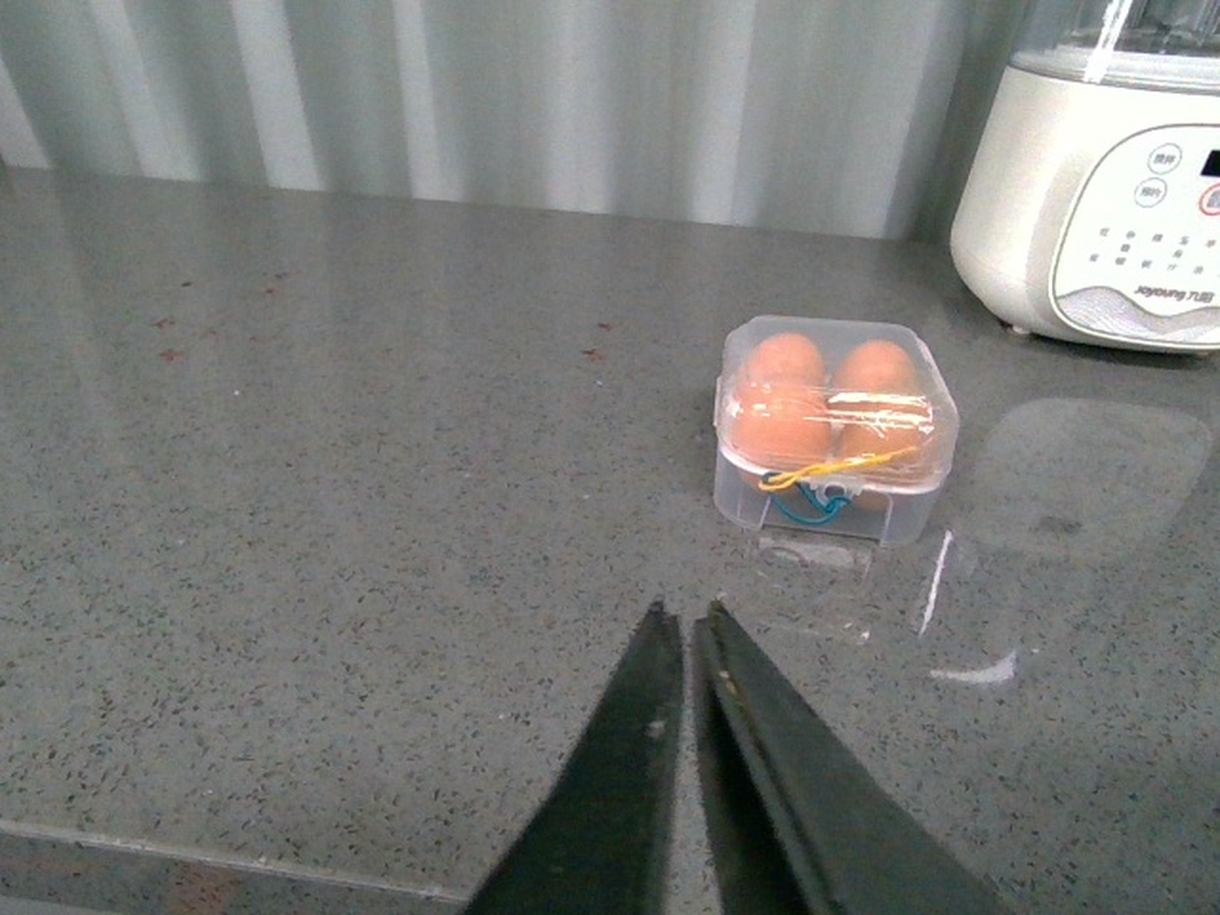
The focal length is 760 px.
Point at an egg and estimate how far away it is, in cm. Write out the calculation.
Location: (786, 357)
Edges: (747, 356), (823, 360)
Apparent size = √((823 − 747)² + (360 − 356)²) = 76 px
Real size ≈ 3.6 cm
Distance = focal length × real size / apparent size = 760 × 3.6 / 76 = 36.0 cm
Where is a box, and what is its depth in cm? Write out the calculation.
Location: (835, 414)
Edges: (716, 416), (955, 440)
Apparent size = √((955 − 716)² + (440 − 416)²) = 240 px
Real size ≈ 9.9 cm
Distance = focal length × real size / apparent size = 760 × 9.9 / 240 = 31.4 cm
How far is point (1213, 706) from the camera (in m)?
0.27
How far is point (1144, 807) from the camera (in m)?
0.23
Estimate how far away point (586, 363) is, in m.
0.47
